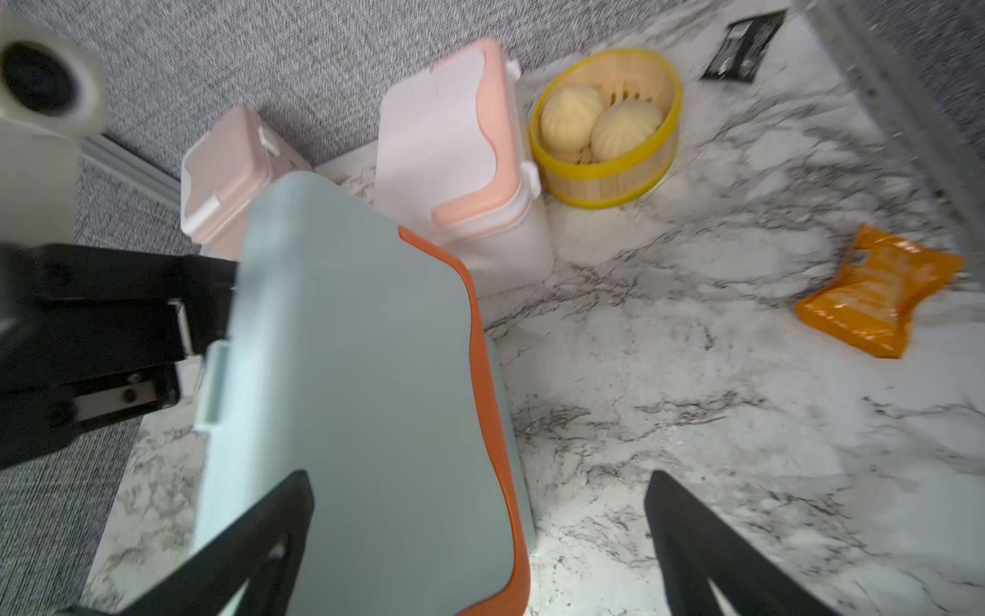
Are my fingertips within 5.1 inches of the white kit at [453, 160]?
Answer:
no
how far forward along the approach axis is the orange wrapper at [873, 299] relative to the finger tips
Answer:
approx. 184 millimetres
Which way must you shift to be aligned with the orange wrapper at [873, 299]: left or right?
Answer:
right
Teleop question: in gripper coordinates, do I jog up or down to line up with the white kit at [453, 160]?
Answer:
up
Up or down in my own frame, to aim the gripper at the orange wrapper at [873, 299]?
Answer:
down
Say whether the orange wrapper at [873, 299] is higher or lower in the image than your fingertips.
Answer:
higher
